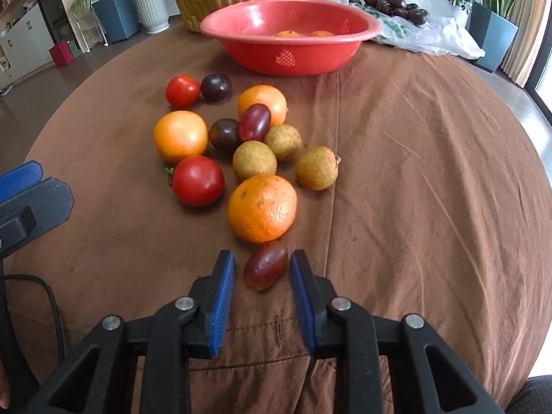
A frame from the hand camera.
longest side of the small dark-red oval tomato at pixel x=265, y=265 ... 27 millimeters
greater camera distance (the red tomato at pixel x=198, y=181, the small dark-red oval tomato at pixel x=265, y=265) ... The red tomato
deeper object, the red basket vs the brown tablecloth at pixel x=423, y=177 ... The red basket
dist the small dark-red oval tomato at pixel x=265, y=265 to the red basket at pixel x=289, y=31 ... 244 millimeters
